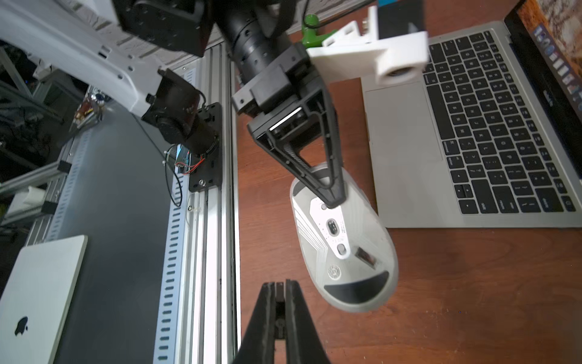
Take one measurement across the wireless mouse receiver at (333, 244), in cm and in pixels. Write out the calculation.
Physical size: about 6.3 cm
Endpoints: (302, 252), (387, 231)
Size in pixels = sqrt((387 - 302)^2 + (252 - 231)^2) = 88 px
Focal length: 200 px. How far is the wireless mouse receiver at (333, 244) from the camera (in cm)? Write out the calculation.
Distance = focal length * physical size / size in pixels = 200 * 6.3 / 88 = 14.3 cm
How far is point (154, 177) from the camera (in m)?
0.456
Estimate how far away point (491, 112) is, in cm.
27.6
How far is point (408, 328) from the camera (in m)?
0.234
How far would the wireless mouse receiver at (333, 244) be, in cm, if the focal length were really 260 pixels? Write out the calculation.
Distance = focal length * physical size / size in pixels = 260 * 6.3 / 88 = 18.6 cm
